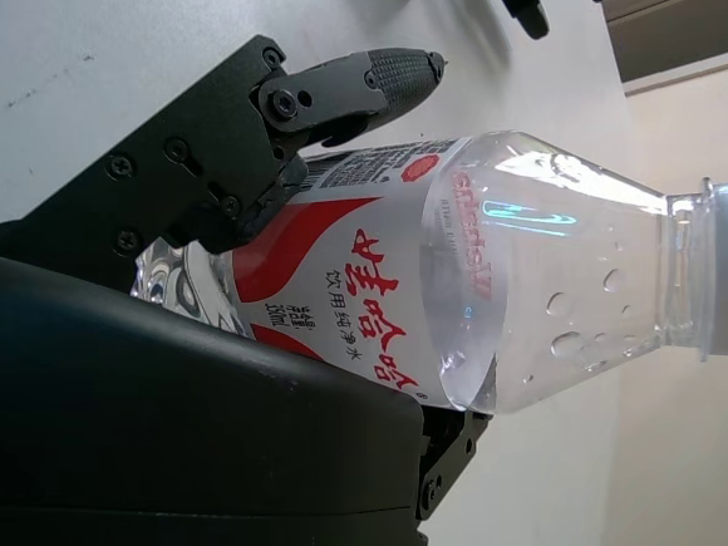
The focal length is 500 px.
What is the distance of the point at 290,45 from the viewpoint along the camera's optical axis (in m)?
0.217

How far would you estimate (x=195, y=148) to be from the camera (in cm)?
8.1

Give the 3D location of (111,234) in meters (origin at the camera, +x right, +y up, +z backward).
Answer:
(-0.036, 0.006, -0.073)

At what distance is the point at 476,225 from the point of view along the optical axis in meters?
0.088

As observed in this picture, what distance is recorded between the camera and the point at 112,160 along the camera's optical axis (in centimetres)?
7.3

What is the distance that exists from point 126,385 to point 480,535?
14.00 inches

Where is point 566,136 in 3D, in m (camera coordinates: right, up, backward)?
(0.229, 0.154, -0.544)

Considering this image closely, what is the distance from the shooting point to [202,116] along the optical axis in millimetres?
82

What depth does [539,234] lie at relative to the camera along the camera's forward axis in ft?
0.289

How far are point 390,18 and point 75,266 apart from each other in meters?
0.261

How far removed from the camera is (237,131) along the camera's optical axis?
0.085 metres

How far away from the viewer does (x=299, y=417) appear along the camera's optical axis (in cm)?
6.7

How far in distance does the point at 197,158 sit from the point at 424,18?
0.278 meters

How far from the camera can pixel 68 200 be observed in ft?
0.228

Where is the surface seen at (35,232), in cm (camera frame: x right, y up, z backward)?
(-4.3, 0.5, -6.7)

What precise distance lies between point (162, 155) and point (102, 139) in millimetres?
94
